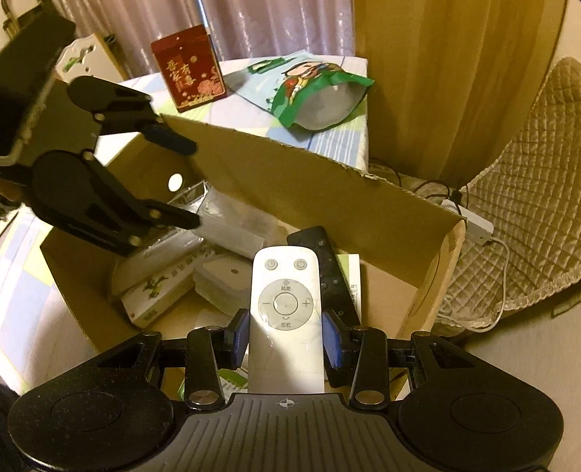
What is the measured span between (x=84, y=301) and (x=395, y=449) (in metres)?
0.27

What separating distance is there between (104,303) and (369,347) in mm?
294

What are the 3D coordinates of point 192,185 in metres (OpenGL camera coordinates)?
(-0.128, 0.067, -0.355)

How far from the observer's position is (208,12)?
1106mm

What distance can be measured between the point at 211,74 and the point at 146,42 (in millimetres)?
1400

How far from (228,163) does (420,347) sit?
9.99 inches

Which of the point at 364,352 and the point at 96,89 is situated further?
the point at 96,89

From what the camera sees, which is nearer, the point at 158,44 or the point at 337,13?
the point at 158,44

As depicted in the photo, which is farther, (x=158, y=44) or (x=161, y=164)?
(x=158, y=44)

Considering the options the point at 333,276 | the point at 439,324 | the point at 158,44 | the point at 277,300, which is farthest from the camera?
the point at 439,324

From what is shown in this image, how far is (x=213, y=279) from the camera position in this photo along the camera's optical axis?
244 millimetres

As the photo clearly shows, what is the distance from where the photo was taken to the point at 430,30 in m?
0.43

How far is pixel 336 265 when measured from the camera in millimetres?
249

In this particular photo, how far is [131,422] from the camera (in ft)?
0.14

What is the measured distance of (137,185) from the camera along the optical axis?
29.4cm

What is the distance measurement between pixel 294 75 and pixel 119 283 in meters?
0.38

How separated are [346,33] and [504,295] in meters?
1.31

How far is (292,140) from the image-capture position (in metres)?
0.40

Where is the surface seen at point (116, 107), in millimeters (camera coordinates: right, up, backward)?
(-129, 98, -167)

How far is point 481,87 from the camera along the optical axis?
0.50m

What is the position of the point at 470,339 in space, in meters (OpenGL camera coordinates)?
(0.596, -0.335, -0.750)

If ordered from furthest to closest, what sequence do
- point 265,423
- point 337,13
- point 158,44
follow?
point 337,13
point 158,44
point 265,423

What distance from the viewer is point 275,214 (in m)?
0.32
